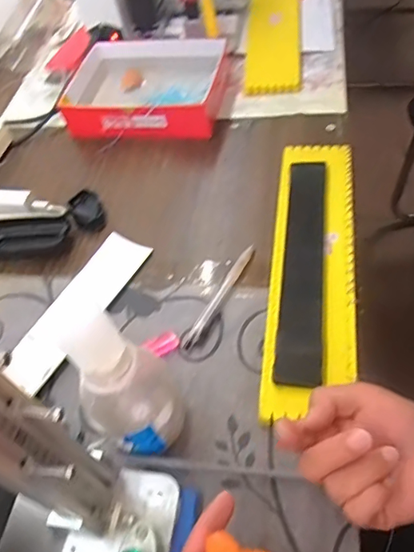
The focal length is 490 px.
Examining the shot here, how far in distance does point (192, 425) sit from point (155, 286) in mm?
159

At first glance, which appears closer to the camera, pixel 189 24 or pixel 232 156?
pixel 232 156

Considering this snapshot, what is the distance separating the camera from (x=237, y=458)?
0.41 m

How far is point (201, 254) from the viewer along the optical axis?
21.34 inches

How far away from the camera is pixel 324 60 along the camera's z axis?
2.389ft

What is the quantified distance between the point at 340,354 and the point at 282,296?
0.08 metres

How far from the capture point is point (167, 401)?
37.4 cm

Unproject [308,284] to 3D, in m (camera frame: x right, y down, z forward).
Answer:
(0.098, 0.008, 0.469)

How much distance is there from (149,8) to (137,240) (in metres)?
0.41

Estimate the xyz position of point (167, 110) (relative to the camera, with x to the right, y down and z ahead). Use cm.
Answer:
(-5.2, -21.9, 63.7)

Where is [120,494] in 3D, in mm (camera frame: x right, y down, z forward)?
(-67, 169, 384)

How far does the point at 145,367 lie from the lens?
14.32 inches

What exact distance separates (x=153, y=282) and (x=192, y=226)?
3.44 inches

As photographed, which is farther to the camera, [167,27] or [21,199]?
[167,27]

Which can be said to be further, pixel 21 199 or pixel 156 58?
pixel 156 58

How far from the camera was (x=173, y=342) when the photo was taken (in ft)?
1.55

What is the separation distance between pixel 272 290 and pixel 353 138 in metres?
1.36

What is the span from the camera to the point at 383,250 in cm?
125.7

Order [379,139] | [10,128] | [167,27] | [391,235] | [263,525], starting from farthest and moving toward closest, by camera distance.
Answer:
[379,139] > [391,235] > [167,27] > [10,128] > [263,525]

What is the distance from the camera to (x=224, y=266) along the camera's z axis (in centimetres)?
51.7

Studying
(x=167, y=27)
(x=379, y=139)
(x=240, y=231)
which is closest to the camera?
(x=240, y=231)

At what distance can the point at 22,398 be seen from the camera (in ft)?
0.85

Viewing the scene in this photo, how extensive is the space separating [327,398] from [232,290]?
18.1 cm
